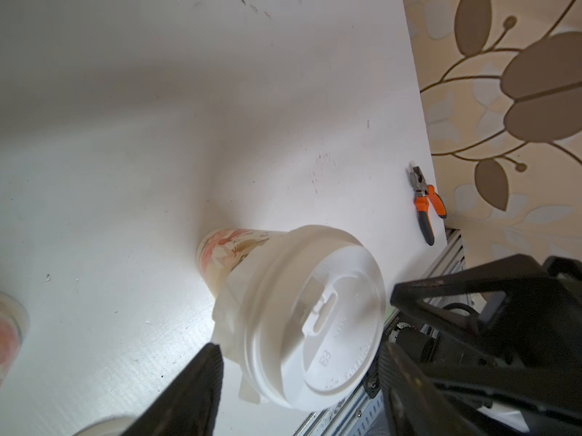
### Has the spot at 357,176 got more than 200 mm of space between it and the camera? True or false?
True

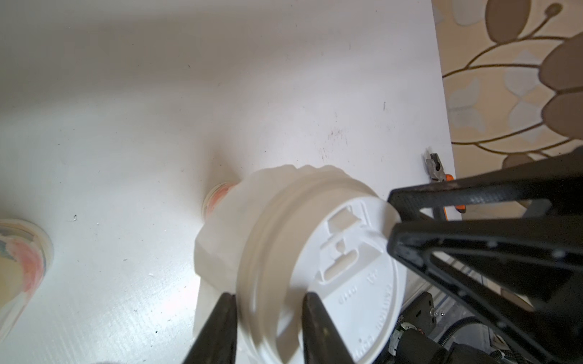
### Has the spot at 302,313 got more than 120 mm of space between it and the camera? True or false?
False

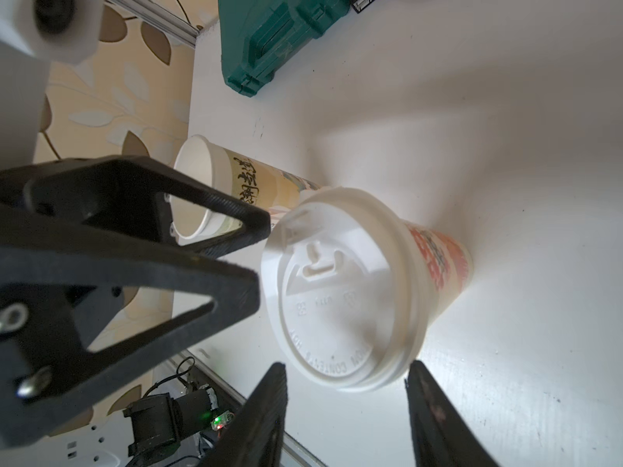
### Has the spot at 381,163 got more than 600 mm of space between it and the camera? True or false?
False

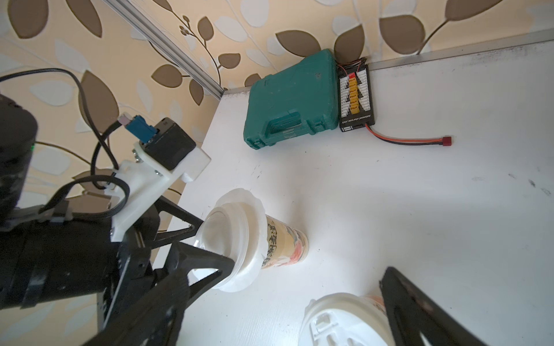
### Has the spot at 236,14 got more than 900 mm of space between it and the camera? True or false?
False

